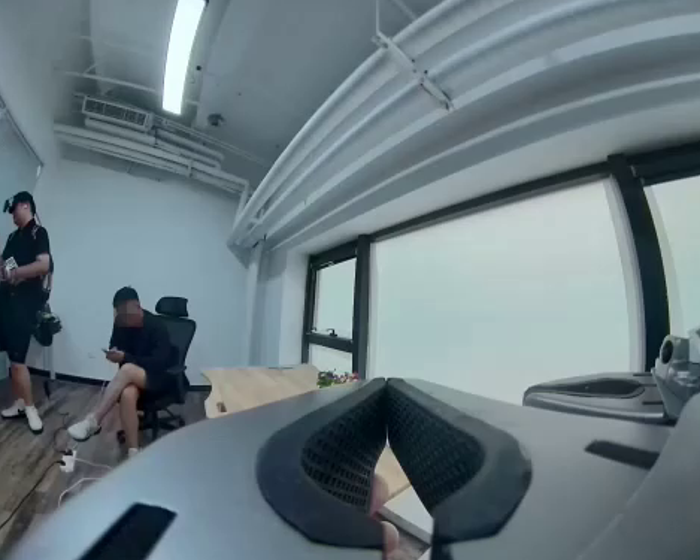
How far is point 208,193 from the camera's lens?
2.780 metres

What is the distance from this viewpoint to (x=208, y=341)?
105.18 inches

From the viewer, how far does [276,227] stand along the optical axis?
7.983 ft

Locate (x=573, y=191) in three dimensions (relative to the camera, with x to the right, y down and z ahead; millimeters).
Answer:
(1039, -415, 710)

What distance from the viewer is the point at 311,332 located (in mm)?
2314

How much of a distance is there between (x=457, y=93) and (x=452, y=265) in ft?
2.906

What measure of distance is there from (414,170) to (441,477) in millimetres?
1282

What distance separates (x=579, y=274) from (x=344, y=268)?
173.7 cm

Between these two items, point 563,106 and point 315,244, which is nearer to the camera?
point 563,106

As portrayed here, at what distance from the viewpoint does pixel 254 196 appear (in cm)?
170.4

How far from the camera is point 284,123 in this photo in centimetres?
226.6

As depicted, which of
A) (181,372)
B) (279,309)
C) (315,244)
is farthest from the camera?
(279,309)

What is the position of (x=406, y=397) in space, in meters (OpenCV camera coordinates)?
(0.022, 0.049, 0.085)

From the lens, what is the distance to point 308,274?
2.449m

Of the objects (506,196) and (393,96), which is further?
(506,196)

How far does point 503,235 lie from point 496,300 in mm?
350

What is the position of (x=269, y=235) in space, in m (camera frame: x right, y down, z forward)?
(-0.975, -0.531, 2.648)

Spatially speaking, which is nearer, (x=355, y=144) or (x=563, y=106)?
(x=563, y=106)

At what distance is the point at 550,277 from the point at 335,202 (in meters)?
1.515

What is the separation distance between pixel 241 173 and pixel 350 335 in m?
2.520

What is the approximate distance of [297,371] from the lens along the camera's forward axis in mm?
1484

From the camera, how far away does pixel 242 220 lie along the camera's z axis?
6.988ft

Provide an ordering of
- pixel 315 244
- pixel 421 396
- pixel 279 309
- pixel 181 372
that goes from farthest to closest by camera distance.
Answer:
pixel 279 309
pixel 315 244
pixel 181 372
pixel 421 396
